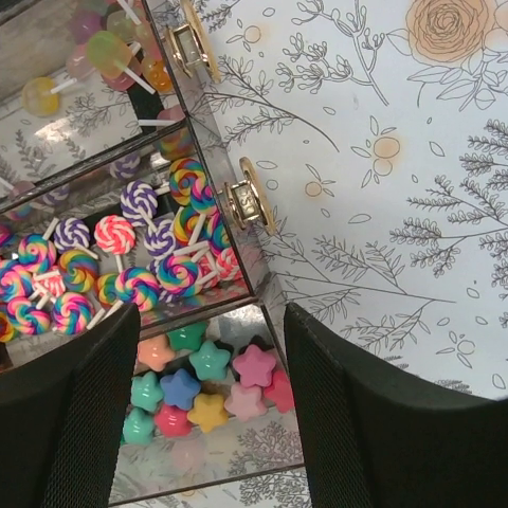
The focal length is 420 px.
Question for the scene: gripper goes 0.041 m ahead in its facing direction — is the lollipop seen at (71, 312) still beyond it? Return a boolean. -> true
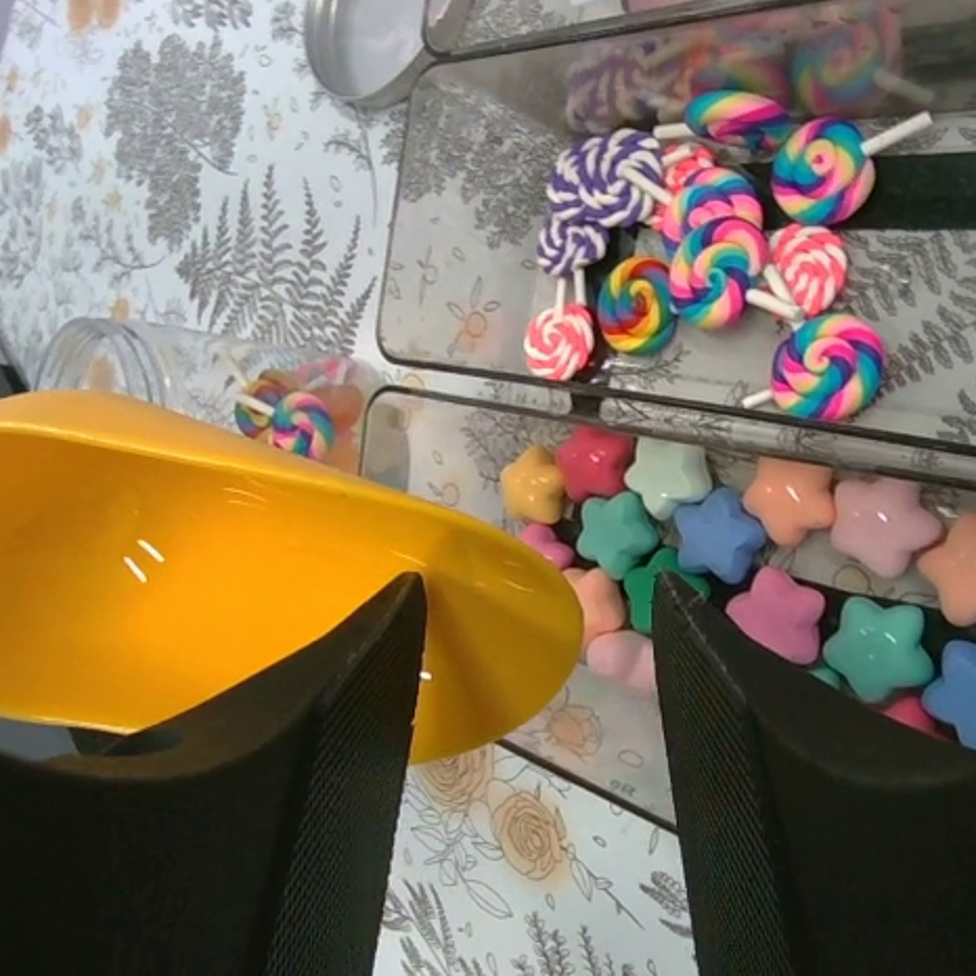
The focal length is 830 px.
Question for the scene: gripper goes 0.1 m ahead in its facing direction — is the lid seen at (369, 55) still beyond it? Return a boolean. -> true
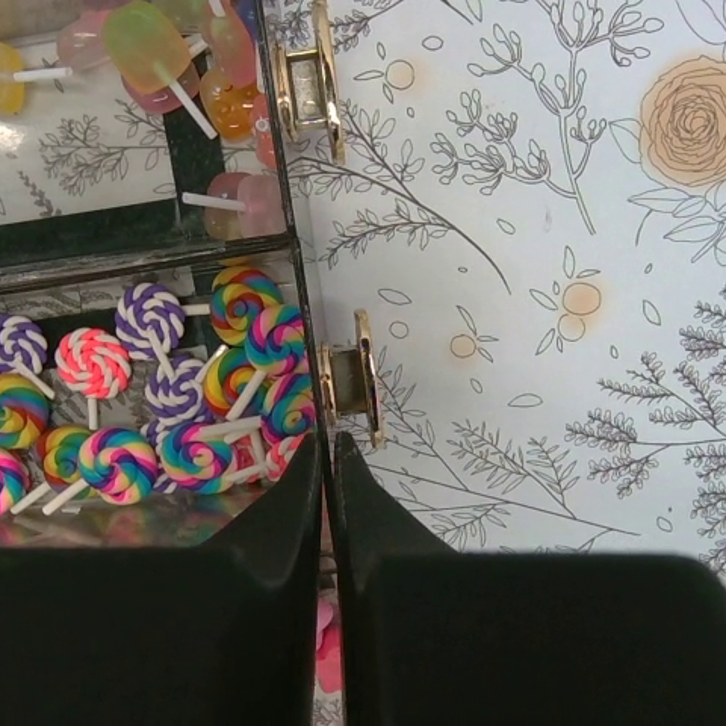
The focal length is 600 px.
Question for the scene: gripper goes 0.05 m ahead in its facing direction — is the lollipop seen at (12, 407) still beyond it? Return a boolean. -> false
